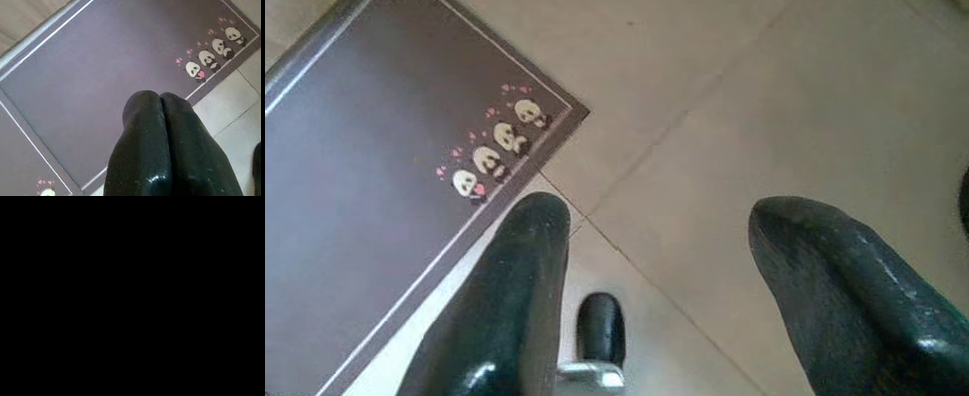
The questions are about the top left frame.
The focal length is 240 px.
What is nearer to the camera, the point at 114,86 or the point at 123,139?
the point at 123,139

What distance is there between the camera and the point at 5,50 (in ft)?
2.28

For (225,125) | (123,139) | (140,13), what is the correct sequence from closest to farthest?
1. (123,139)
2. (225,125)
3. (140,13)

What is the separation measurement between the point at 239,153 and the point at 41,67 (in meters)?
0.60

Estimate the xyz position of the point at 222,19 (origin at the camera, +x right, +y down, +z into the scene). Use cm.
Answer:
(26.1, -22.2, 64.7)

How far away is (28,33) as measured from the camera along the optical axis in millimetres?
695

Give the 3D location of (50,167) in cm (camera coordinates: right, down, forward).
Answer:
(-22.0, 19.0, 66.9)

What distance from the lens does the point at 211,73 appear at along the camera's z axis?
25.12 inches

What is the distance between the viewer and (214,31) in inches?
25.47

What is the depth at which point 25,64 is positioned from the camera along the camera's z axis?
2.314ft

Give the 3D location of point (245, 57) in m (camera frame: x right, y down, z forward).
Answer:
(0.317, -0.112, 0.631)

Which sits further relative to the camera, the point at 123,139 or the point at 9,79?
the point at 9,79

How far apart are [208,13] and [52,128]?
21.61 inches

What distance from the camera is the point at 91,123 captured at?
2.199 feet

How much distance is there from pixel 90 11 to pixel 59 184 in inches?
19.53

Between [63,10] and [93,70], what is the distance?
20.5 cm

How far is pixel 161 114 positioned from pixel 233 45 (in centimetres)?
64.7

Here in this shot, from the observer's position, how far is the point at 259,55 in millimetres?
627

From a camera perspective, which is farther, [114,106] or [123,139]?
[114,106]

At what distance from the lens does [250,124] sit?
61.8 centimetres

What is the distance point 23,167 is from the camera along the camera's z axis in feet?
2.22

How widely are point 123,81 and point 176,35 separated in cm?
20.0

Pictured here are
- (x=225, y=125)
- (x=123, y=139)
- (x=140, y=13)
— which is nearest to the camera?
(x=123, y=139)
